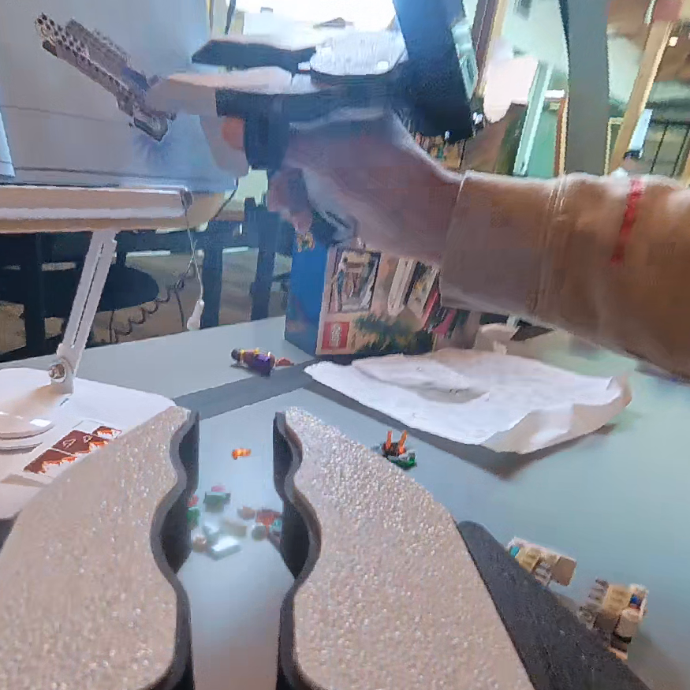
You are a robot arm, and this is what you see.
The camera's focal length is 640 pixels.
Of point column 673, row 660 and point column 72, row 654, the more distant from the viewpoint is point column 673, row 660.
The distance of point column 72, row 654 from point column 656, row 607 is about thirty-five centimetres.
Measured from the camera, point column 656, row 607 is thirty-four centimetres away.
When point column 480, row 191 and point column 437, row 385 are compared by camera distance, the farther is point column 437, row 385.
